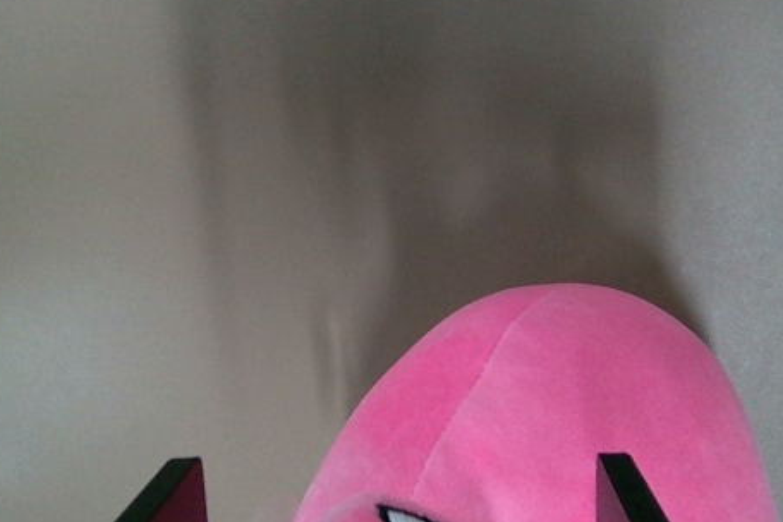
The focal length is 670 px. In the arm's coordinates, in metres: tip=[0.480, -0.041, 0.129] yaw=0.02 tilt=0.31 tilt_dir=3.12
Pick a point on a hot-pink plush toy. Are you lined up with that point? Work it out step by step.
Hot-pink plush toy: pixel (447, 512)
Spot straight below the gripper: (404, 462)
Gap right in the image ≈ 0.013 m
Gap up in the image ≈ -0.008 m
Image right, in the arm's axes = (cos(yaw), sin(yaw)) = (cos(0.02), sin(0.02)) = (1.000, 0.020)
Image up, in the arm's axes = (-sin(yaw), cos(yaw)) = (-0.020, 1.000)
Move = gap right · image right + gap up · image up = 0.013 · (1.000, 0.020) + (-0.008) · (-0.020, 1.000) = (0.013, -0.008) m
Goal = tip + move = (0.480, -0.041) + (0.013, -0.008) = (0.493, -0.049) m
Distance to move = √(0.013² + (-0.008)²) = 0.015 m
Lined up (within 0.02 m)? 0.015 < 0.02, so yes
